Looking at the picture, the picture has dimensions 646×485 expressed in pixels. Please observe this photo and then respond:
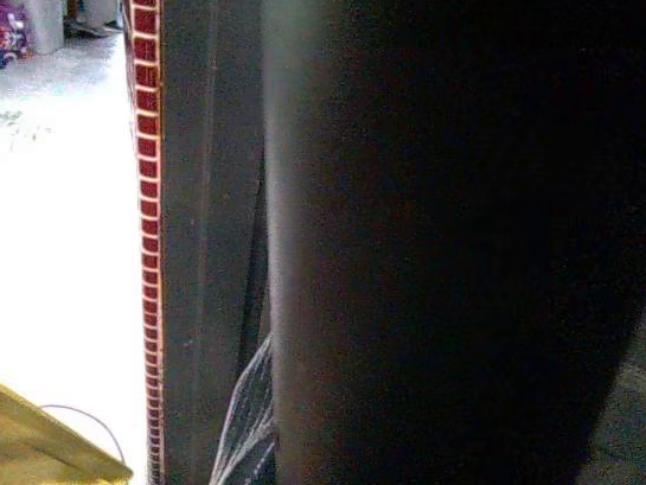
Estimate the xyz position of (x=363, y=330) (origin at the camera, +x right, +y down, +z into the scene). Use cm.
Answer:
(0.6, 1.2, 6.6)

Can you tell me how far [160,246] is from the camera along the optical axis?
408mm

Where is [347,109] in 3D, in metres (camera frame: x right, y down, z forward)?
(0.003, -0.016, 0.059)

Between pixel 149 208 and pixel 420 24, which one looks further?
pixel 149 208

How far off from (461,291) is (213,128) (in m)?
0.32

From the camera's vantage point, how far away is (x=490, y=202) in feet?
0.19

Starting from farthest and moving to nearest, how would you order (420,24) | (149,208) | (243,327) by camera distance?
(243,327)
(149,208)
(420,24)

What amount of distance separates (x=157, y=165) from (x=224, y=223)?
71mm

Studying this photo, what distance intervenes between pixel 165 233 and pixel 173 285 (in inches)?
2.23

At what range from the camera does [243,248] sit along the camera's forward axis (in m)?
0.42

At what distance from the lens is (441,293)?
0.06m

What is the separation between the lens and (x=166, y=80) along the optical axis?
329mm

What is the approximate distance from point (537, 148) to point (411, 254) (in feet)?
0.06

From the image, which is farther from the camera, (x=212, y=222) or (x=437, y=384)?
(x=212, y=222)

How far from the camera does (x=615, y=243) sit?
0.192ft

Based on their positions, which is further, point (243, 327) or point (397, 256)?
point (243, 327)

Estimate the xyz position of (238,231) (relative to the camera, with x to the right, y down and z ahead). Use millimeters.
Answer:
(-70, -9, 406)

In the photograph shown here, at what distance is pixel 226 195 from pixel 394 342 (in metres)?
0.34

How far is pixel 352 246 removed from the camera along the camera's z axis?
6.2cm

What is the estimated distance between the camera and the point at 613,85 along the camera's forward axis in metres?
0.05

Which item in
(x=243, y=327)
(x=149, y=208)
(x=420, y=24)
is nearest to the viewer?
(x=420, y=24)

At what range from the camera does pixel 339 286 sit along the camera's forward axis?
6.5 centimetres
